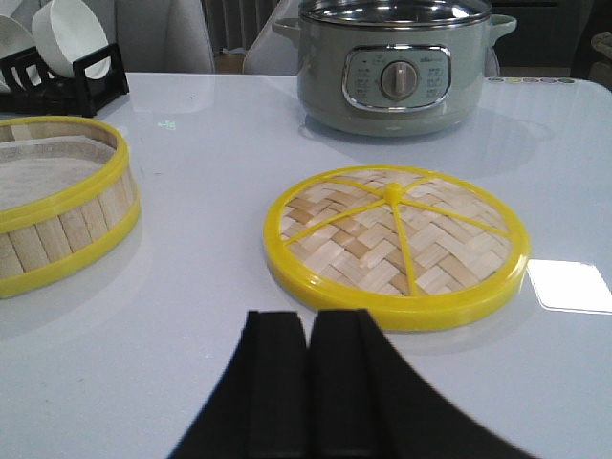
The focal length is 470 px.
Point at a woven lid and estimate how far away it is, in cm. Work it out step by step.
Location: (408, 244)
Edge pixels: (264, 225), (524, 268)
Span in pixels = √((524 − 264)² + (268 − 225)²) = 264 px
Actual span ≈ 20.7 cm
Depth = focal length × actual span ÷ span in pixels = 470 × 20.7 ÷ 264 = 36.9 cm
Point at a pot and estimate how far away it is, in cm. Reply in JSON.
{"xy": [389, 69], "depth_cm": 52.2}
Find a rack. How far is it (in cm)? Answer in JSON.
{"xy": [58, 95], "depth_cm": 69.6}
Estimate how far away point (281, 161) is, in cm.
55.8
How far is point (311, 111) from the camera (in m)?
0.613
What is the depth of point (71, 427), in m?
0.271
